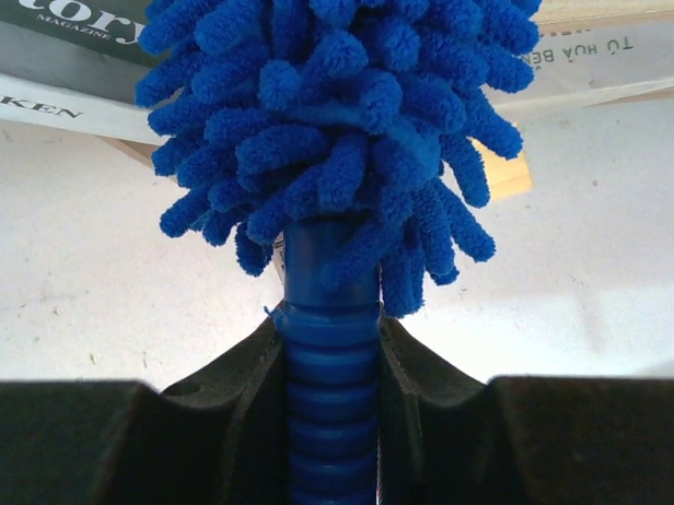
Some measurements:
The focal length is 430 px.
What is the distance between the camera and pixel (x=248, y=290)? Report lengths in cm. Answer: 45.2 cm.
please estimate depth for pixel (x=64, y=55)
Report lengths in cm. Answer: 12.1 cm.
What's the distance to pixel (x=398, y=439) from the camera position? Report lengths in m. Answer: 0.078 m.
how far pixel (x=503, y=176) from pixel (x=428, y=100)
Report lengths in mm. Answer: 402 mm.
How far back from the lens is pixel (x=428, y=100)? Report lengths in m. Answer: 0.088 m.
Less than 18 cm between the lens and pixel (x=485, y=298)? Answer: No.
